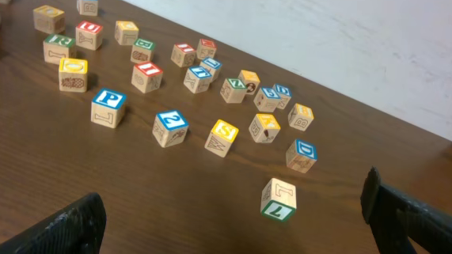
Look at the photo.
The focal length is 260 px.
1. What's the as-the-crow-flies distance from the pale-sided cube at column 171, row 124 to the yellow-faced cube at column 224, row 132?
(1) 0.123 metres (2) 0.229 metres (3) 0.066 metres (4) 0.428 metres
3
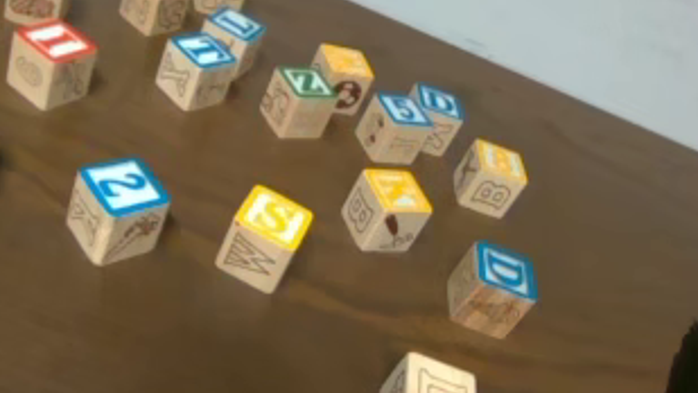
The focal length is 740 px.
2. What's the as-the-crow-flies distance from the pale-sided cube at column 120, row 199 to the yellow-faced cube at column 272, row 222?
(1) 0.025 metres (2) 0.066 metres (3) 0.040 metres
2
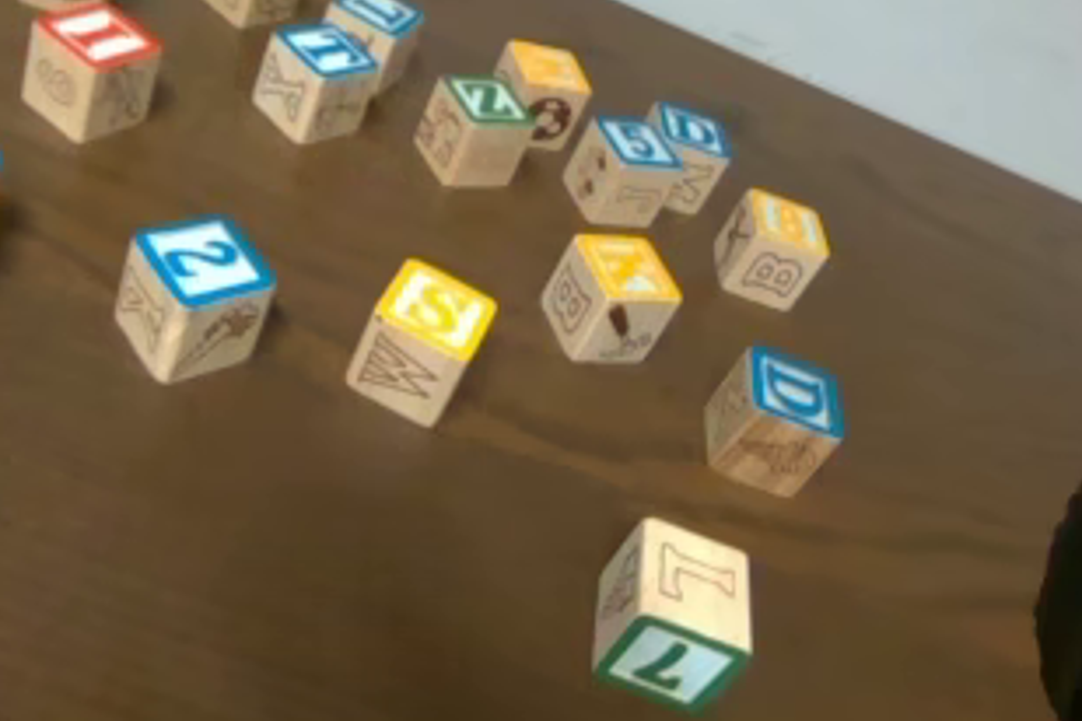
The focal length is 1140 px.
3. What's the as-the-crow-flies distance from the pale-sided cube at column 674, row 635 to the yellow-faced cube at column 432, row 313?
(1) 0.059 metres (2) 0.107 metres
2
